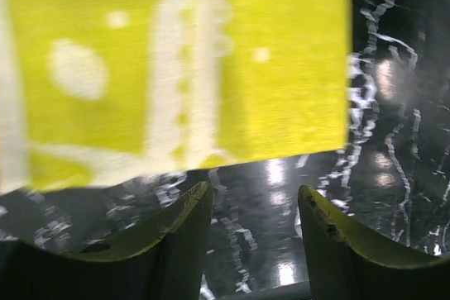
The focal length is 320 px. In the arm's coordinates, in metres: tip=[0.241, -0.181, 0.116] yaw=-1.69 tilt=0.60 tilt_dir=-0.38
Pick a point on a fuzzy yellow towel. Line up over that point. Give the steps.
Fuzzy yellow towel: at (130, 75)
Going straight down, the gripper lands at: (235, 145)
Offset right in the picture: about -0.068 m
Offset up in the picture: about 0.049 m
Picture right, in the arm's axes = (cos(yaw), sin(yaw)) = (cos(-1.69), sin(-1.69)) = (-0.119, -0.993)
Picture up, in the arm's axes = (-sin(yaw), cos(yaw)) = (0.993, -0.119)
Move = offset right * picture right + offset up * picture up = -0.068 * (-0.119, -0.993) + 0.049 * (0.993, -0.119) = (0.057, 0.062) m
Target = tip + move = (0.241, -0.181) + (0.057, 0.062) = (0.298, -0.119) m
Distance to move = sqrt(0.057^2 + 0.062^2) = 0.084 m
Lined up already (within 0.02 m)? 0.084 >= 0.02, so no
